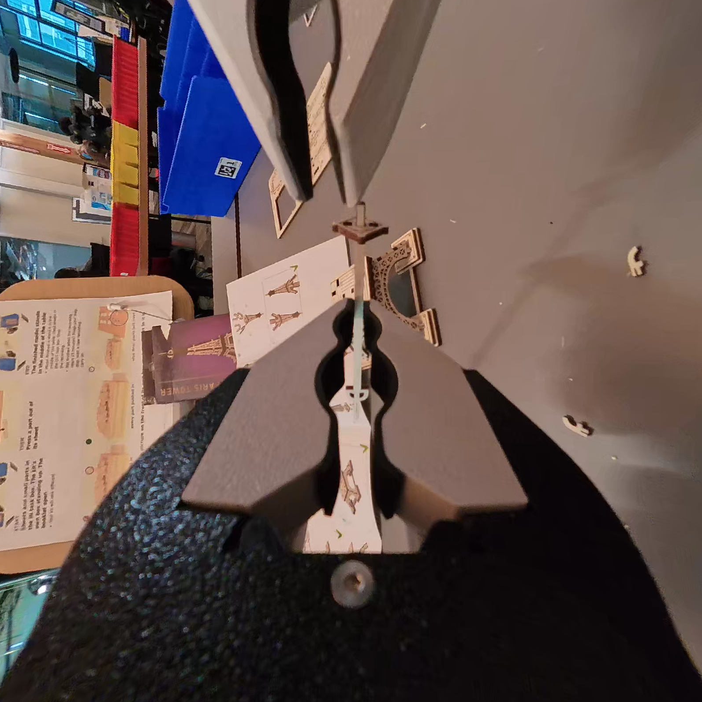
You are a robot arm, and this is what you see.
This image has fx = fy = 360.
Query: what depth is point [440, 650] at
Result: 4.5 centimetres
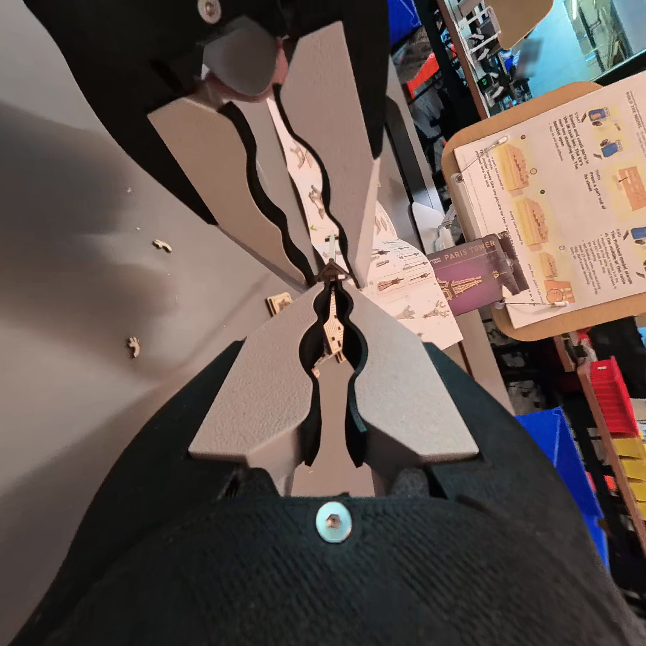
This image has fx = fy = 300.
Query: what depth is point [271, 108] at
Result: 33.6 centimetres
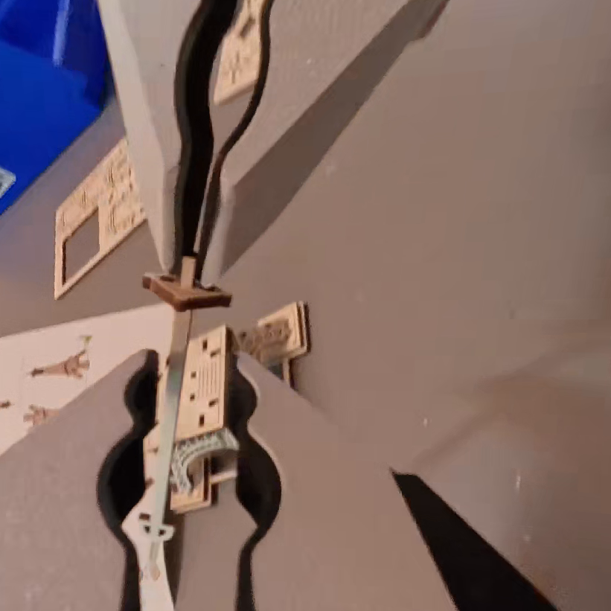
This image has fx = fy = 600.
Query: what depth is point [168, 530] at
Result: 23.0 centimetres
